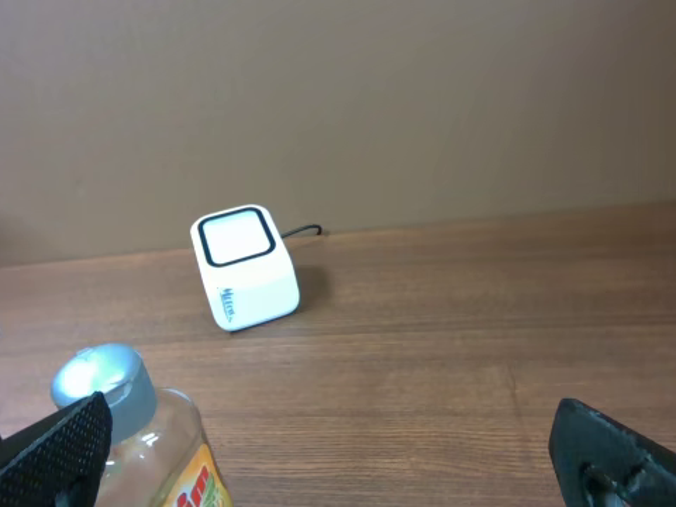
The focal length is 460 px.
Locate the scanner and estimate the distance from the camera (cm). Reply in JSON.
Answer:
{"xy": [242, 268], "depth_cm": 44.9}

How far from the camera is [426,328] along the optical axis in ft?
1.37

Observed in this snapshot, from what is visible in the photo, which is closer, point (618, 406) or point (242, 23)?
point (618, 406)

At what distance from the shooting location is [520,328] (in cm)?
39.7

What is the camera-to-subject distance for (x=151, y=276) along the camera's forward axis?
0.60 meters

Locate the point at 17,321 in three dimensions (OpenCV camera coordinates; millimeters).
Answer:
(-391, 83, 546)

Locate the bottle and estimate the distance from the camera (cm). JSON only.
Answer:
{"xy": [159, 451], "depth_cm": 17.0}

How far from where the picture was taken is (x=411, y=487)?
279 mm

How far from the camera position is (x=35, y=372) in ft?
1.46

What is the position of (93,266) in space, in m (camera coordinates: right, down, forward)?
(-0.359, 0.020, 0.663)

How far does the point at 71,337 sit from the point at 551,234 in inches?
21.94

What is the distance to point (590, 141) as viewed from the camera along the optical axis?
54.6cm

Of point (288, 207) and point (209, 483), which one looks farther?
point (288, 207)

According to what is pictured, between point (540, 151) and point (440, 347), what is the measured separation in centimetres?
30.8

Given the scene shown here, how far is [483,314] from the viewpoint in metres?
0.42

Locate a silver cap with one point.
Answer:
(97, 383)

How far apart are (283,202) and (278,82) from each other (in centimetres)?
15.5

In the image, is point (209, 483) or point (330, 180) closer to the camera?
point (209, 483)

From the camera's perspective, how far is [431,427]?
0.32 m

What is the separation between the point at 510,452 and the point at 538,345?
11.2 cm
